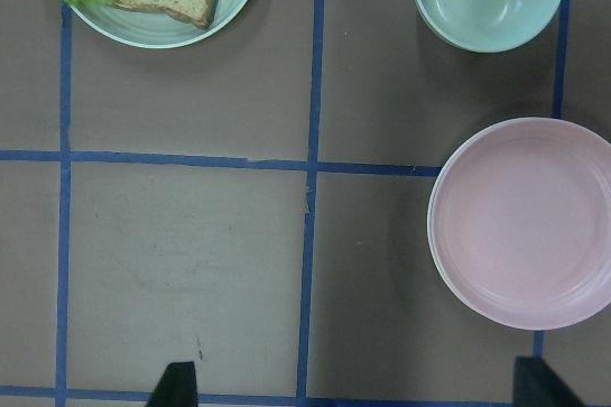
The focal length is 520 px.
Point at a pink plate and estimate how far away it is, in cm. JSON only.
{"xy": [536, 210], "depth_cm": 51.4}
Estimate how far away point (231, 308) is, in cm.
51.8
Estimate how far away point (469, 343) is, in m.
0.53
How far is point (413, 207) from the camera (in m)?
0.52
